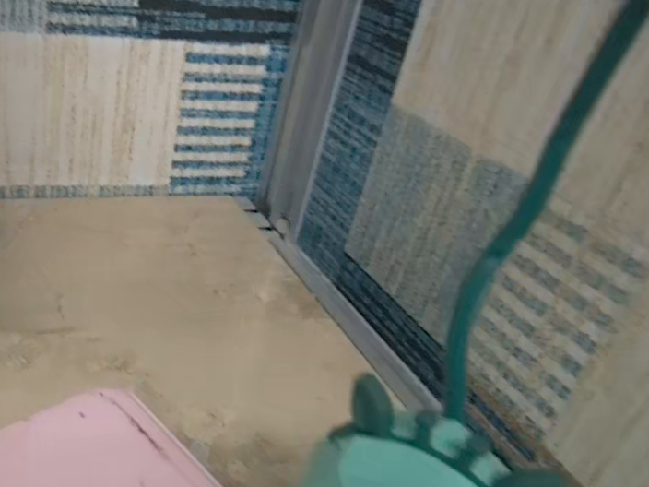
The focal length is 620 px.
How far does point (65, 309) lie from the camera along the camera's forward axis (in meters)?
0.336

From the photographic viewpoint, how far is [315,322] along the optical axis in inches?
15.82

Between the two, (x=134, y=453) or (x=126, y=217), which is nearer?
(x=134, y=453)

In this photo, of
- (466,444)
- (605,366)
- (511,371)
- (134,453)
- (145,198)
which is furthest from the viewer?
(145,198)

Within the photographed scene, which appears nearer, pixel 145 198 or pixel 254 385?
pixel 254 385

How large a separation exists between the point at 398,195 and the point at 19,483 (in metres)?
0.340

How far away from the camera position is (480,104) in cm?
42.2

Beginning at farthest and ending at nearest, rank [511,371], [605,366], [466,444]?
1. [511,371]
2. [605,366]
3. [466,444]

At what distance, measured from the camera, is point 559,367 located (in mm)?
380

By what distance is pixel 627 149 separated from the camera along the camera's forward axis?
0.352m

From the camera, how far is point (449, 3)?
43.8 cm

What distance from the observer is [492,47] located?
413 millimetres

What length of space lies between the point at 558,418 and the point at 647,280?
80 mm

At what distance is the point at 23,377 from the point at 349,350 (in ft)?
0.627

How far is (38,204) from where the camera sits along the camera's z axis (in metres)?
0.431

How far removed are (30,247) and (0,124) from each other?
0.378 feet

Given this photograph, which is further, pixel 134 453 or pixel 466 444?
pixel 134 453

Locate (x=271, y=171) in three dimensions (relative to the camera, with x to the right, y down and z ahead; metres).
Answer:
(-0.049, -0.058, 0.563)

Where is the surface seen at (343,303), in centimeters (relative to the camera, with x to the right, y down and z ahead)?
(1.0, 4.5, 52.4)

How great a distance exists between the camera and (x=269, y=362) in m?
0.350

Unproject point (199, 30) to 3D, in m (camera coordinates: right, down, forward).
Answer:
(-0.097, -0.153, 0.491)

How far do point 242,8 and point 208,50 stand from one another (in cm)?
3.7

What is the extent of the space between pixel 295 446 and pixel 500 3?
0.845 feet
